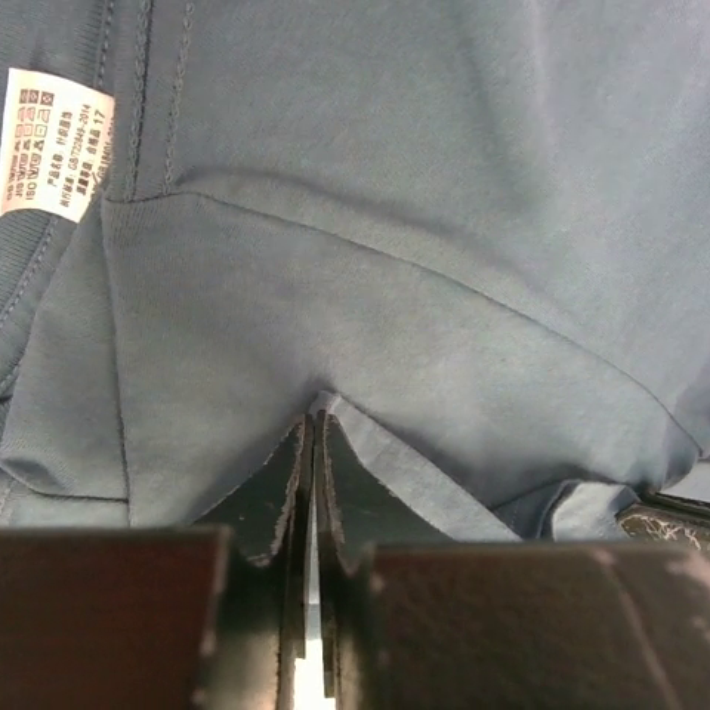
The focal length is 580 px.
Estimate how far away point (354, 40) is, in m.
0.123
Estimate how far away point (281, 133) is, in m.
0.127
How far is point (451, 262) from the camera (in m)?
0.158
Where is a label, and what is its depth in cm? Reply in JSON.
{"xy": [59, 122], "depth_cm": 11.2}
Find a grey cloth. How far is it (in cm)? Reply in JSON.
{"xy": [485, 221], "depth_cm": 15.6}
